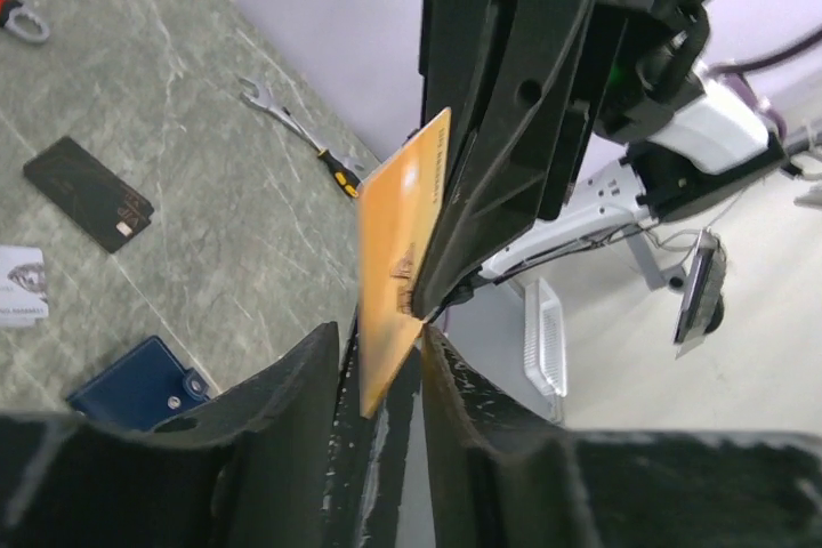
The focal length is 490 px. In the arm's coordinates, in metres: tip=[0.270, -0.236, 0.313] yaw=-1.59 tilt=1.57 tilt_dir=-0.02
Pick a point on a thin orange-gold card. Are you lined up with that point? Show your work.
Thin orange-gold card: at (402, 191)
Where the gripper would land if lowered vertically: (379, 334)
Error right in the image ~ -0.028 m (as if seen from straight overhead; perspective puts the point's pixel right of the landing spot)
Error up in the image ~ 0.013 m
Image right, in the arm's axes = (cos(yaw), sin(yaw)) = (cos(-1.59), sin(-1.59)) = (-0.019, -1.000)
Image up, in the arm's axes = (-sin(yaw), cos(yaw)) = (1.000, -0.019)
Move = error right * image right + error up * image up = -0.028 * (-0.019, -1.000) + 0.013 * (1.000, -0.019) = (0.014, 0.028) m
Goal = tip + move = (0.270, -0.236) + (0.014, 0.028) = (0.284, -0.208) m
Length of the move = sqrt(0.014**2 + 0.028**2) = 0.031 m
Lined up (within 0.02 m)? 0.031 >= 0.02, so no
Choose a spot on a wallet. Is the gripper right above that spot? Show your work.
Wallet: at (146, 388)
Where the gripper would land if lowered vertically: (379, 334)
Error right in the image ~ 0.028 m (as if seen from straight overhead; perspective puts the point's pixel left of the landing spot)
Error up in the image ~ 0.086 m (as if seen from straight overhead; perspective puts the point's pixel below the landing spot)
Image right, in the arm's axes = (cos(yaw), sin(yaw)) = (cos(-1.59), sin(-1.59)) = (-0.019, -1.000)
Image up, in the arm's axes = (-sin(yaw), cos(yaw)) = (1.000, -0.019)
Move = error right * image right + error up * image up = 0.028 * (-0.019, -1.000) + 0.086 * (1.000, -0.019) = (0.085, -0.030) m
Goal = tip + move = (0.270, -0.236) + (0.085, -0.030) = (0.355, -0.266) m
Length of the move = sqrt(0.085**2 + (-0.030)**2) = 0.090 m
Lined up (within 0.02 m)? 0.090 >= 0.02, so no
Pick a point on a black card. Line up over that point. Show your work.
Black card: at (103, 204)
Where the gripper would land if lowered vertically: (379, 334)
Error right in the image ~ -0.055 m
Error up in the image ~ 0.224 m
Image right, in the arm's axes = (cos(yaw), sin(yaw)) = (cos(-1.59), sin(-1.59)) = (-0.019, -1.000)
Image up, in the arm's axes = (-sin(yaw), cos(yaw)) = (1.000, -0.019)
Move = error right * image right + error up * image up = -0.055 * (-0.019, -1.000) + 0.224 * (1.000, -0.019) = (0.225, 0.051) m
Goal = tip + move = (0.270, -0.236) + (0.225, 0.051) = (0.495, -0.185) m
Length of the move = sqrt(0.225**2 + 0.051**2) = 0.231 m
Lined up to begin with (within 0.02 m)? 0.231 >= 0.02, so no
